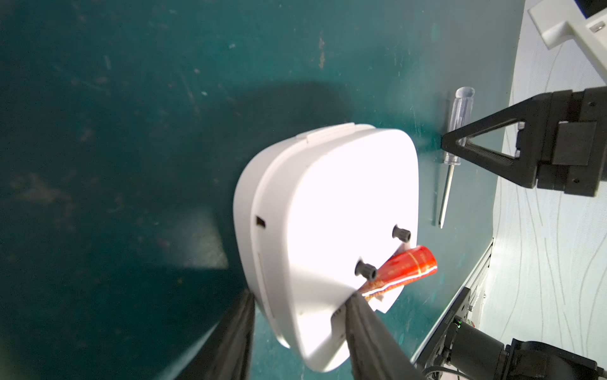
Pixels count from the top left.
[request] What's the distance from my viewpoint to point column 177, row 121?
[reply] The camera is 7.2 cm from point column 177, row 121.
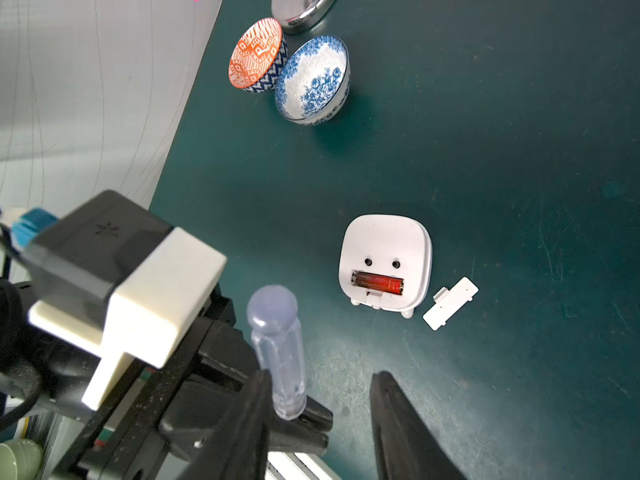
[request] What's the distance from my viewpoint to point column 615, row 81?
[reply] The camera is 25.5 cm from point column 615, row 81.
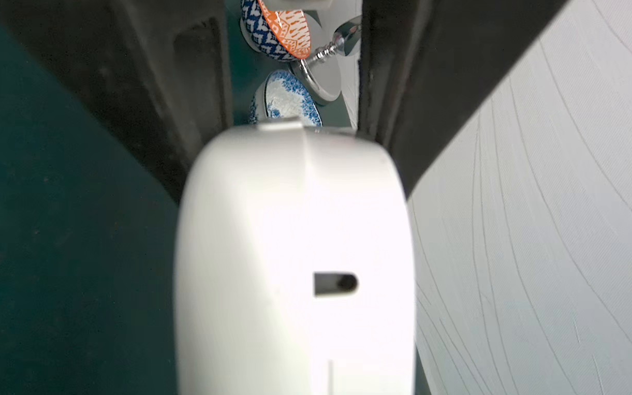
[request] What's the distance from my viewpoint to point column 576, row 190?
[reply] The camera is 56.3 cm from point column 576, row 190.
